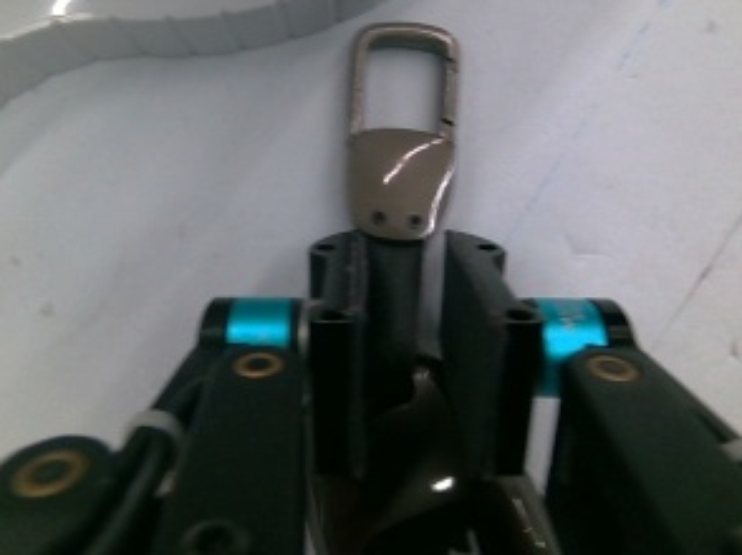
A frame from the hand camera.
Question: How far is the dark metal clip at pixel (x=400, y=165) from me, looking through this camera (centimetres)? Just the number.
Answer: 9.2

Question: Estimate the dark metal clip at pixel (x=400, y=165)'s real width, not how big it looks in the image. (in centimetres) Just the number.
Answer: 2.1

